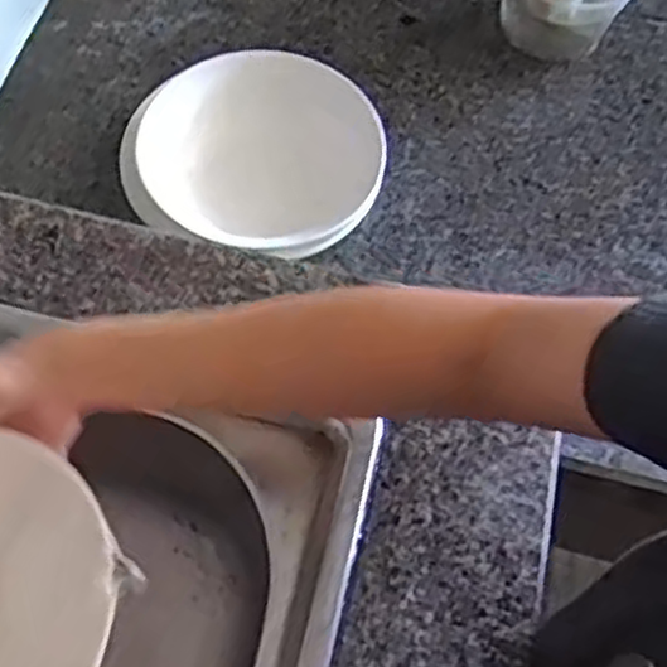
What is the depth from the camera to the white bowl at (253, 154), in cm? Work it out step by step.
Edges: (118, 154), (387, 154)
Physical size across the line of sight ≈ 20.2 cm
Size in the image = 387 - 118 = 269 px
Focal length ≈ 920 px
Distance from the camera = focal length × physical size / size in the image = 920 × 20.2 / 269 = 69.1 cm
